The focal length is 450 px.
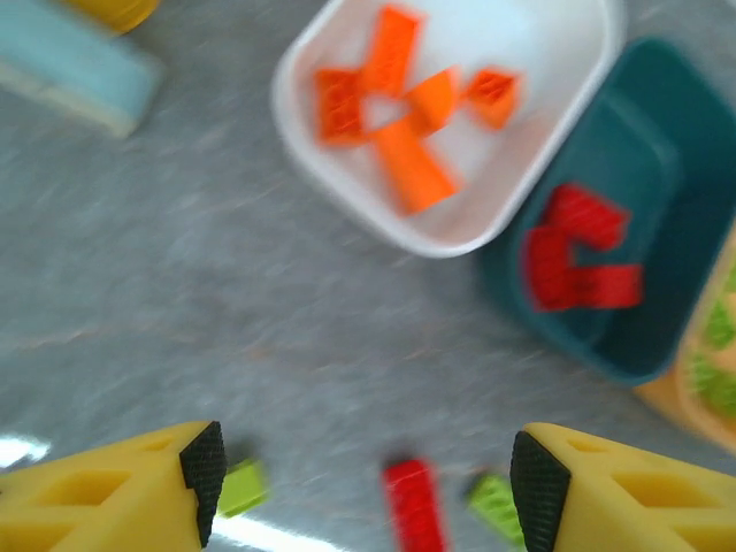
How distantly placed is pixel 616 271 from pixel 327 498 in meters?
0.278

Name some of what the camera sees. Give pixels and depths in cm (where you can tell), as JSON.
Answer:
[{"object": "pale blue block", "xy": [69, 69], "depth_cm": 22.6}, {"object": "yellow cup", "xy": [109, 10]}]

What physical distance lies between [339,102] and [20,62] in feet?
0.563

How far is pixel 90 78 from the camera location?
0.757 ft

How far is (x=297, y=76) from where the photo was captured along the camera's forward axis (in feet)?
0.854

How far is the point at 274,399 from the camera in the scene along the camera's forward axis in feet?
0.996

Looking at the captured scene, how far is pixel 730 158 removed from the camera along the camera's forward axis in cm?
36.9

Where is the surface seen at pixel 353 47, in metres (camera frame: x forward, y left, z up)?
(0.320, 0.006, 0.163)

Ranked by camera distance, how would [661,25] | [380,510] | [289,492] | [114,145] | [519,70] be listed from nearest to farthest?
[114,145] → [289,492] → [380,510] → [519,70] → [661,25]

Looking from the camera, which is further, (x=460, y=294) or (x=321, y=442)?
(x=460, y=294)

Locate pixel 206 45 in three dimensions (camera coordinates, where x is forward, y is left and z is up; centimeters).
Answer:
(29.4, 10.2, 15.2)

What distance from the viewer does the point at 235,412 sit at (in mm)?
296

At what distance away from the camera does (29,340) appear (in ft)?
0.855

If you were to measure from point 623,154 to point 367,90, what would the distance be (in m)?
0.246

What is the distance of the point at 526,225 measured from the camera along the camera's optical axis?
28.8 centimetres

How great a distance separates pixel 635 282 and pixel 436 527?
0.801 feet

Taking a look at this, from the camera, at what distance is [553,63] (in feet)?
1.153
